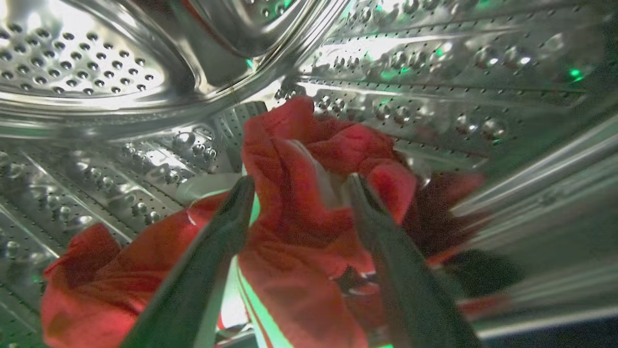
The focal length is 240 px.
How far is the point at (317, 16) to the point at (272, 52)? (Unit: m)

The vector from the point at (317, 16) to the point at (272, 52) has a length of 0.072 m.

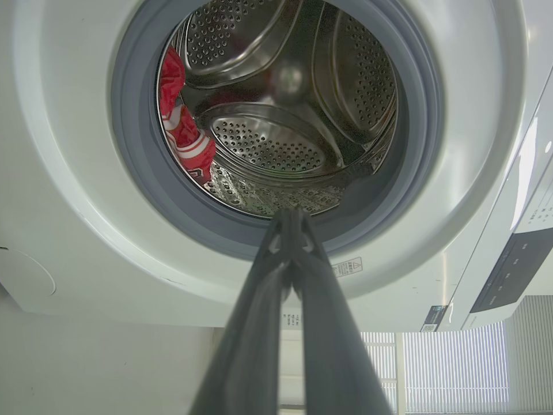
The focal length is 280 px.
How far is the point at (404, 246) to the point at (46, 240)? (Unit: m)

The vector from the point at (404, 246) to the point at (46, 240) has a length of 0.478 m.

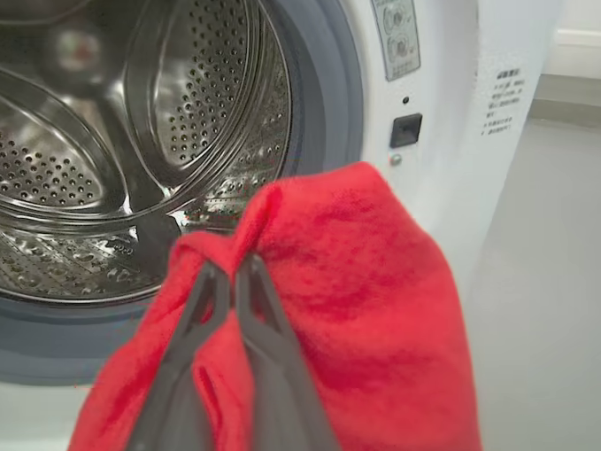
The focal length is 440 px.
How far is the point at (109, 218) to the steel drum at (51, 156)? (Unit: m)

The vector from the point at (109, 218) to the steel drum at (51, 156) has a length of 0.131 m.

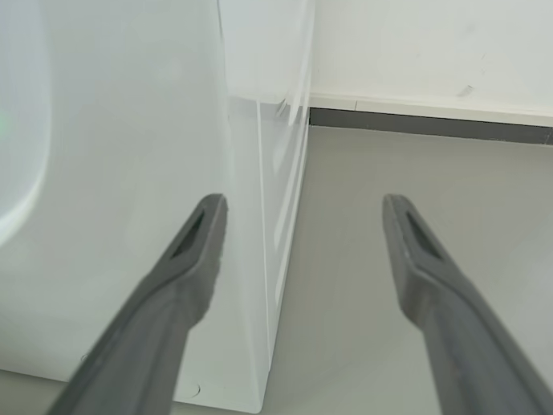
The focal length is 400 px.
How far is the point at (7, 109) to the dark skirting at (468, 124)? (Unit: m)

The vector from the point at (7, 109) to the dark skirting at (468, 124) has a length of 0.794 m.

